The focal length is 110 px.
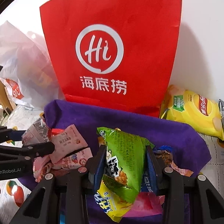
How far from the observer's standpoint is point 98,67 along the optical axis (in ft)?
0.59

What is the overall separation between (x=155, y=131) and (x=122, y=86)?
4.27 inches

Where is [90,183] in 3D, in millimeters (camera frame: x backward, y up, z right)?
(-65, -48, -16)

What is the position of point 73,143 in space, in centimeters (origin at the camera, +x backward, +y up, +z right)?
(-19.9, -5.7, -7.3)

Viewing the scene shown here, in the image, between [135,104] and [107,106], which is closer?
[135,104]

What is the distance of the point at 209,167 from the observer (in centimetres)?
14.5

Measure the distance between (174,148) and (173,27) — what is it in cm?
20.2

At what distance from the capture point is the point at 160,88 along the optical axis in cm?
16.4

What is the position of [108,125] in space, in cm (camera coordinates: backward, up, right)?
(-24.0, -3.0, -0.8)

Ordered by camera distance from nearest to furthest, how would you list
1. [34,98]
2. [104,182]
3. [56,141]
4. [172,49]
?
[104,182] < [172,49] < [56,141] < [34,98]

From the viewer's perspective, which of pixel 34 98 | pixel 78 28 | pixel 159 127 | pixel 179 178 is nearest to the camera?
pixel 179 178

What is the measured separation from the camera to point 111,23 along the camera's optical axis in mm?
119

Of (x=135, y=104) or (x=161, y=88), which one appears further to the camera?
(x=135, y=104)

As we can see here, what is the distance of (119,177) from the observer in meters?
0.08

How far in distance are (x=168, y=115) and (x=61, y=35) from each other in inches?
10.04

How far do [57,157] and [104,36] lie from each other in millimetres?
208

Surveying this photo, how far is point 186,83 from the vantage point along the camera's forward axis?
0.25 metres

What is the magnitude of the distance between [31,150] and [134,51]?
7.32 inches

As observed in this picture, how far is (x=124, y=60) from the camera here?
0.15m

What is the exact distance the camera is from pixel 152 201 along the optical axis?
106 millimetres

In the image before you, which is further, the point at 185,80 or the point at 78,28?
the point at 185,80

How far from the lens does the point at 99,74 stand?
0.619 feet

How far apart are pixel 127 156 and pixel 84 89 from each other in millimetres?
179
